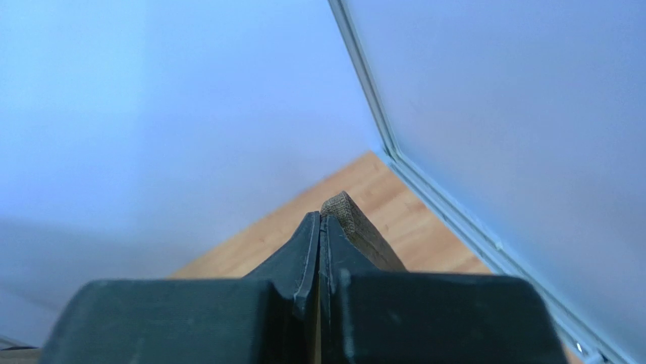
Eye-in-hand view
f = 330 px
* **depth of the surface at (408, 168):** 88.8 cm
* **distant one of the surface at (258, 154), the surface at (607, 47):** The surface at (258, 154)
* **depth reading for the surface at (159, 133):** 73.8 cm
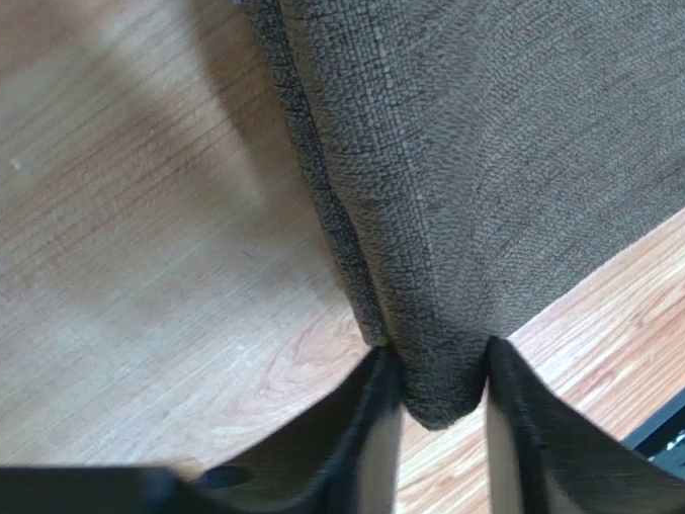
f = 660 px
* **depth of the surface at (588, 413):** 25.3 cm
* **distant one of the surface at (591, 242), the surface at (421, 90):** The surface at (591, 242)
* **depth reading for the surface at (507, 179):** 15.4 cm
